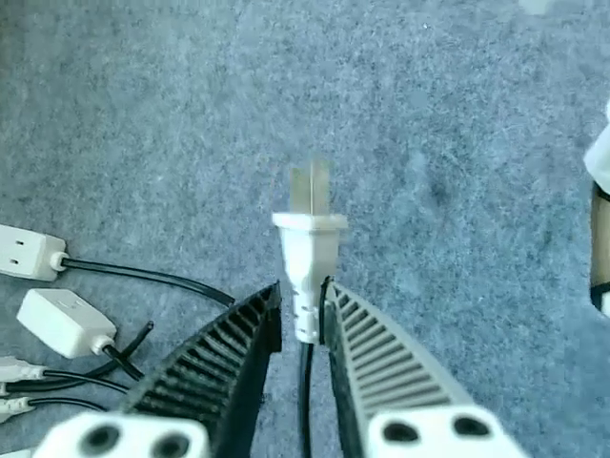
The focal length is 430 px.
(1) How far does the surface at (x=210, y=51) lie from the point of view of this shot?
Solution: 0.277 metres.
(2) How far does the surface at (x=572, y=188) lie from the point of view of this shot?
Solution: 0.190 metres.
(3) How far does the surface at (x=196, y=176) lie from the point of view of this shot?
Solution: 0.262 metres.
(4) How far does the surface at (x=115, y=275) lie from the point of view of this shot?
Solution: 0.269 metres.
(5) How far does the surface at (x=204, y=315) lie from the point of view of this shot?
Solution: 0.241 metres.
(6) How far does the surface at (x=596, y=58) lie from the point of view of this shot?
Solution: 0.197 metres.
